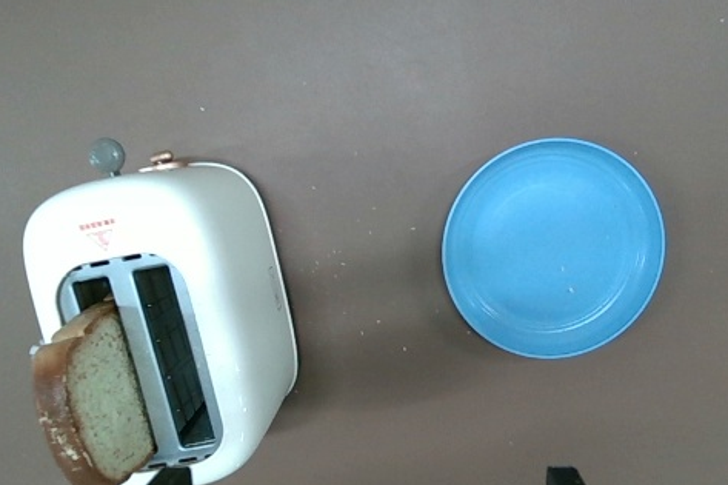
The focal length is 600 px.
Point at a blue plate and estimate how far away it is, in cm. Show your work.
Location: (553, 239)
Edges: (442, 248), (664, 248)
Apparent size = 664 - 442 = 222 px
Physical size: about 19.9 cm
Distance from the camera = focal length * physical size / apparent size = 600 * 19.9 / 222 = 53.8 cm
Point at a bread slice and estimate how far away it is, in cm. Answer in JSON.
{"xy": [85, 377], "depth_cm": 35.4}
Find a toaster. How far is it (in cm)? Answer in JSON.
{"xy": [170, 239], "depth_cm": 38.5}
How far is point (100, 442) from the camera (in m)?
0.355
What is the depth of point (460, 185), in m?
0.543
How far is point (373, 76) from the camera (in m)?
0.525
